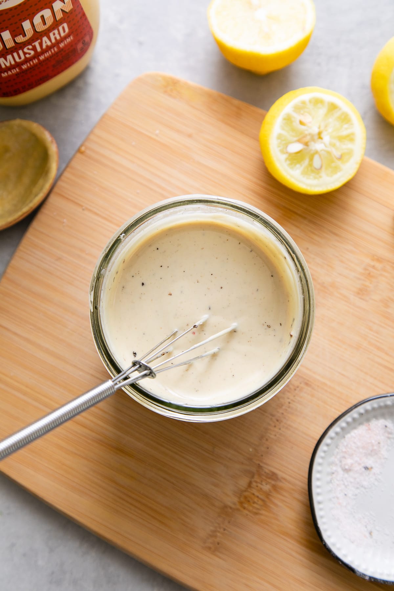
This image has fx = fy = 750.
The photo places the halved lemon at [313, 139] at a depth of 14.7 in.
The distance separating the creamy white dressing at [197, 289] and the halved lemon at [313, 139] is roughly 3.8 in.
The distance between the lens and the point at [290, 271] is 14.2 in.
